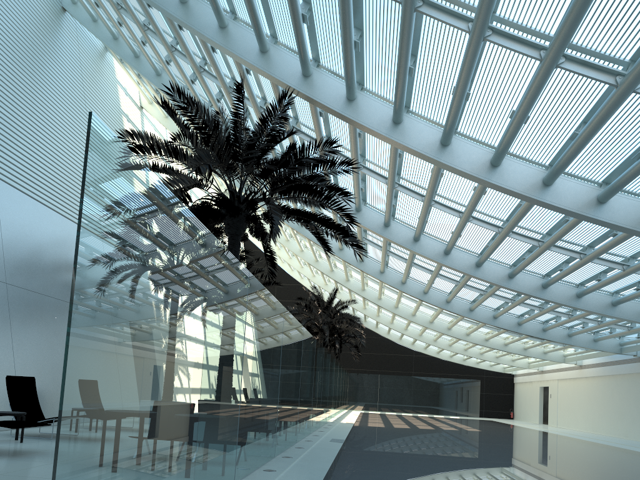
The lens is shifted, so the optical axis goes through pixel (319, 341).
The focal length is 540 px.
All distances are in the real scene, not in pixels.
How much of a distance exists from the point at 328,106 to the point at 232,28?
2.44 meters

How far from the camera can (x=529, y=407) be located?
35396 millimetres

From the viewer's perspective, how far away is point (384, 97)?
9969 mm

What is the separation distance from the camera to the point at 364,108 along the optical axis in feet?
32.5

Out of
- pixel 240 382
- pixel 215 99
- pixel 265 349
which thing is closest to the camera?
pixel 240 382

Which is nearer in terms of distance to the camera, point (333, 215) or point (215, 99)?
point (215, 99)

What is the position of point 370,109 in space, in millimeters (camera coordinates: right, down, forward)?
(925, -4210, 9899)

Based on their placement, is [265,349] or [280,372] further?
[280,372]

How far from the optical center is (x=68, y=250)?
50.1ft

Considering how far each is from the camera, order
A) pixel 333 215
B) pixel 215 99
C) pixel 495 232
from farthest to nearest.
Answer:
1. pixel 333 215
2. pixel 215 99
3. pixel 495 232

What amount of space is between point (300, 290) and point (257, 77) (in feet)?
94.7

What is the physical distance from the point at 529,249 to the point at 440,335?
55.5ft

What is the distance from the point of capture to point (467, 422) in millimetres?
29971

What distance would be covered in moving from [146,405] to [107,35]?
17.7 meters

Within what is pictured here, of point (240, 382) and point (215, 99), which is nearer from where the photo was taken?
point (240, 382)

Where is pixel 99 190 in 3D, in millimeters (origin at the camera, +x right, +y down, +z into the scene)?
(-1262, -863, 3112)

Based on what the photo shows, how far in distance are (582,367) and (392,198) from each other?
1780 centimetres

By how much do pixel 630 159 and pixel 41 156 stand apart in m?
14.0

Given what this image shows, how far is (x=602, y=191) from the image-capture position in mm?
9220

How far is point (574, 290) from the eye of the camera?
598 inches

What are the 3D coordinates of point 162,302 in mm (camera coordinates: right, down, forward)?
(-1190, -297, 4126)

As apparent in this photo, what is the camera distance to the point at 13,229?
12876 millimetres

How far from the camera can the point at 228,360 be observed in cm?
609
